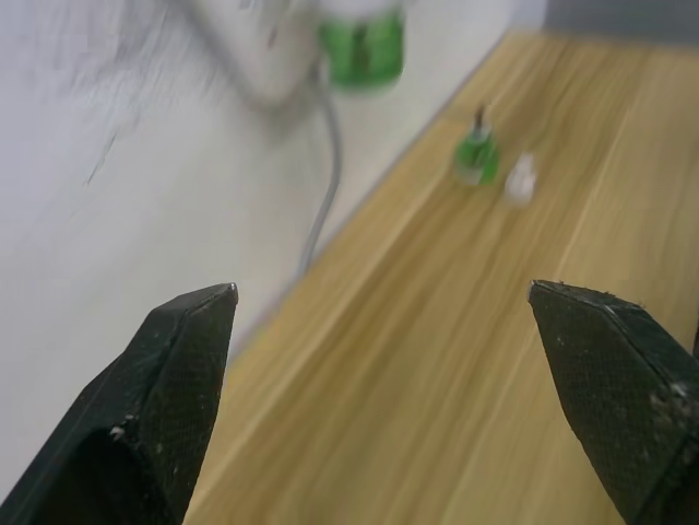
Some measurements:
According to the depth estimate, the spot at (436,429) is 29.1 centimetres from the camera.
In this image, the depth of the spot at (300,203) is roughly 35.8 centimetres.
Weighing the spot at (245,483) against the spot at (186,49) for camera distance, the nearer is the spot at (186,49).
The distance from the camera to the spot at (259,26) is 21.1 centimetres.
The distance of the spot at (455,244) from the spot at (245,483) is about 25.5 centimetres.
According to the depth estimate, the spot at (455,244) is 39.1 centimetres from the camera.
